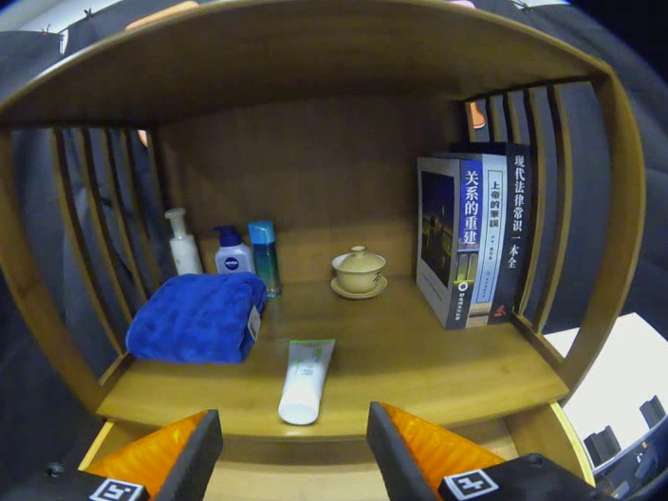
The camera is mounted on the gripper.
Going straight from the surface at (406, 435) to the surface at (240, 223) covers 54 cm.
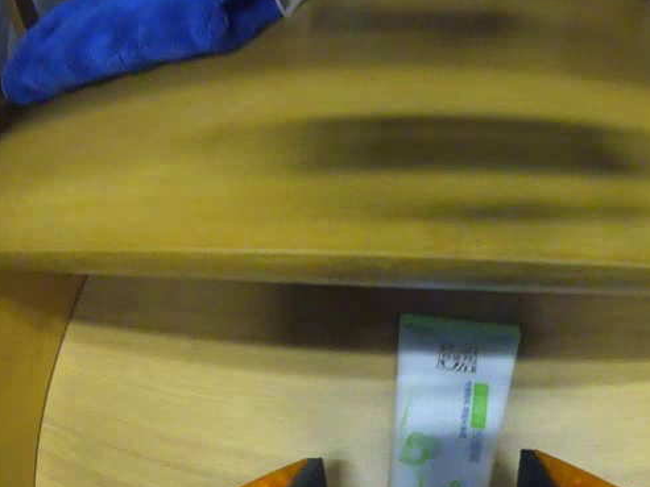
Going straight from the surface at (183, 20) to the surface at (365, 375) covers 22 cm.
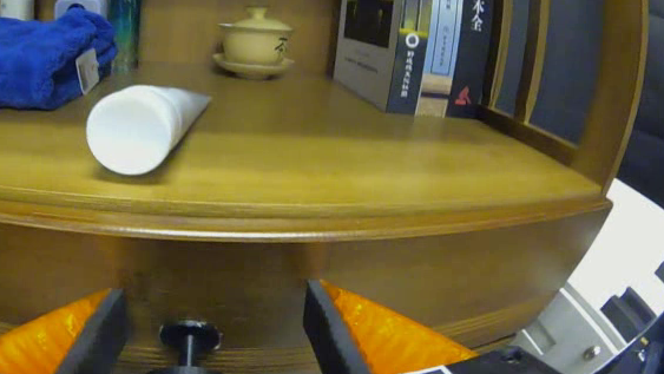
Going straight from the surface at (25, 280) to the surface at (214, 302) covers 9 cm.
